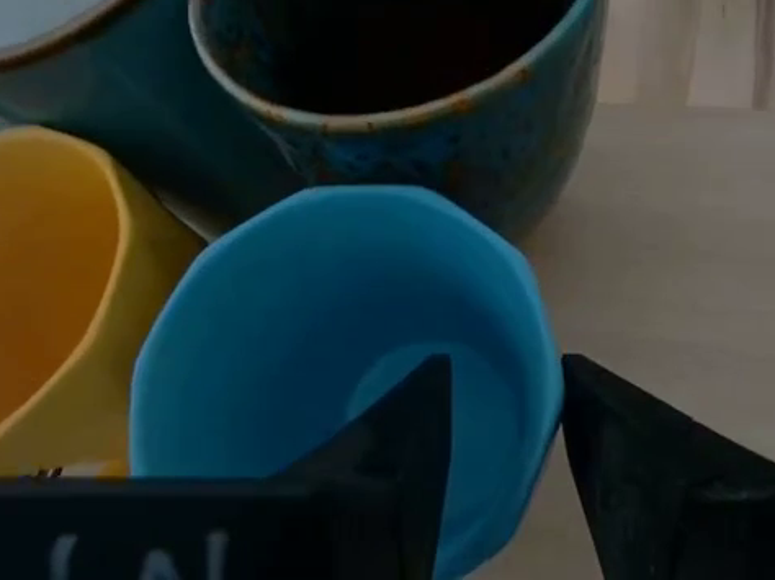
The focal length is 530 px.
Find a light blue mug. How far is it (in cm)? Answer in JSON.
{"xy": [362, 280], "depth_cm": 13.4}
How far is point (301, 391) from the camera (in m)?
0.140
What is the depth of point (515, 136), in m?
0.118
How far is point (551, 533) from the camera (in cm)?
17.8
